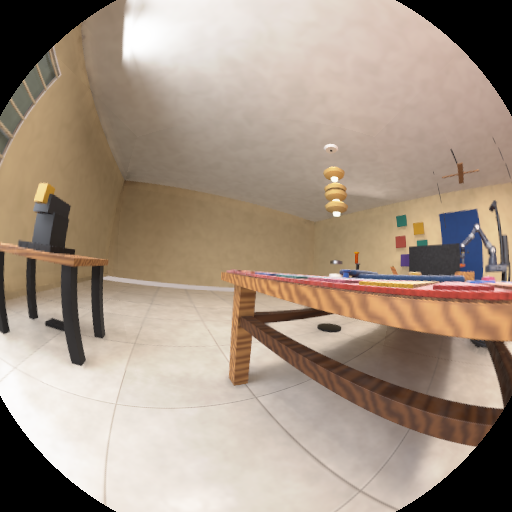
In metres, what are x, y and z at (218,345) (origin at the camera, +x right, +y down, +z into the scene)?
(-0.364, 0.869, 1.530)

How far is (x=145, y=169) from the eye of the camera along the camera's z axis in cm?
442.0

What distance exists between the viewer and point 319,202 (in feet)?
21.057

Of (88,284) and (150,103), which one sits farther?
(88,284)

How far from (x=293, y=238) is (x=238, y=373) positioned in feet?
25.522

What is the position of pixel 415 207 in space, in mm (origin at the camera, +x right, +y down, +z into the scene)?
(5599, -1702, 4201)

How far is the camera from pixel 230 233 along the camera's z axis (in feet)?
22.551

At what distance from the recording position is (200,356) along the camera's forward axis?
4.104 feet

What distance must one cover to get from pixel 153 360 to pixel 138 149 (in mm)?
4928

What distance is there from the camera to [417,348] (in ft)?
3.793

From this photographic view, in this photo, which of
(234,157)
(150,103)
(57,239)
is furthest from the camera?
(234,157)

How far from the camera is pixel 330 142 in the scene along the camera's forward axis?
3027mm

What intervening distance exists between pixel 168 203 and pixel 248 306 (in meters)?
6.184

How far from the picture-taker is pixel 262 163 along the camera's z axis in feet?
14.039

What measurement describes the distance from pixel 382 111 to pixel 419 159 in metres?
1.866

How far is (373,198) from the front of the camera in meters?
5.118

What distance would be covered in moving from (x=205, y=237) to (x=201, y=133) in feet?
12.925

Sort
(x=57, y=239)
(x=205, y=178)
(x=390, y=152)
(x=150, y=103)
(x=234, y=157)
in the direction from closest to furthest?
(x=57, y=239) → (x=150, y=103) → (x=390, y=152) → (x=234, y=157) → (x=205, y=178)

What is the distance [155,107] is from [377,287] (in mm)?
4053

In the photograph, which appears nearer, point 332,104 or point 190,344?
point 190,344

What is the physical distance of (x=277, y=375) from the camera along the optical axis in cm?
107.8

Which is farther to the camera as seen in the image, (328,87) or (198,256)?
(198,256)

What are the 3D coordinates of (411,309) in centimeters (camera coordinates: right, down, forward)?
(24.0, 8.3, 18.7)
